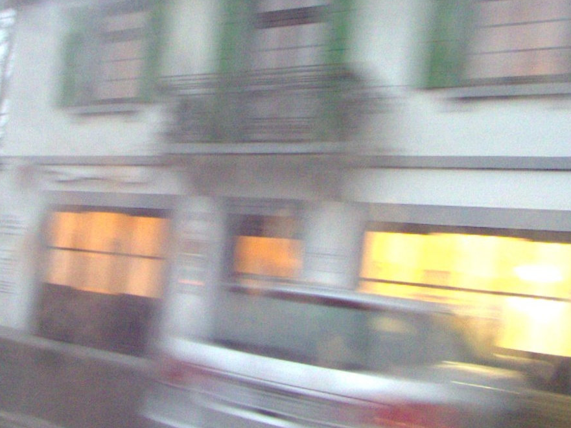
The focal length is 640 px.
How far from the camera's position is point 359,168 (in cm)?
869

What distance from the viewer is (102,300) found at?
1013 centimetres

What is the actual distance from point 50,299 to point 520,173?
749cm

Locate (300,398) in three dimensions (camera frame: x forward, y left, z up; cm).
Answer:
(352, -8, -99)

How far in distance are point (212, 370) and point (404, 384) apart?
1.16 meters

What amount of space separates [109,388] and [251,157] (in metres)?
3.46

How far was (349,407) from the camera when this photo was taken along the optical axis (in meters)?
3.36

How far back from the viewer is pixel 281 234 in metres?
9.34

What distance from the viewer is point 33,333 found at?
1047 centimetres

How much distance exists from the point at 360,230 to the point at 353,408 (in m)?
5.37

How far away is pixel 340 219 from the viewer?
8751 millimetres

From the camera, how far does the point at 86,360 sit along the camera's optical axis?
9680mm

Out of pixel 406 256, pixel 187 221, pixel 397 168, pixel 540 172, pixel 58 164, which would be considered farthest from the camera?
pixel 406 256

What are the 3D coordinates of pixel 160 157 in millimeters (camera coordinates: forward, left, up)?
(9529, 1876, 816)

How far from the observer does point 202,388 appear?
3.78m

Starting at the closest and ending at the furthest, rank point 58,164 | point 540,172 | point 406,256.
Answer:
point 540,172, point 58,164, point 406,256

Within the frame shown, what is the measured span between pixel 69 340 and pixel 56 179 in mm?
2729

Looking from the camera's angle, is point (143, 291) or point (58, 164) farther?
point (58, 164)

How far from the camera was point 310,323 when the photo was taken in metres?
3.84

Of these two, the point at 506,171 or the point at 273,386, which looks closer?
the point at 273,386

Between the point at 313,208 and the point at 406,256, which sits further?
the point at 406,256

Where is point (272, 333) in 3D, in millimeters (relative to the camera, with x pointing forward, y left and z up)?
(3704, 78, -670)

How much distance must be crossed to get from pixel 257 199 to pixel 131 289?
2.60 m
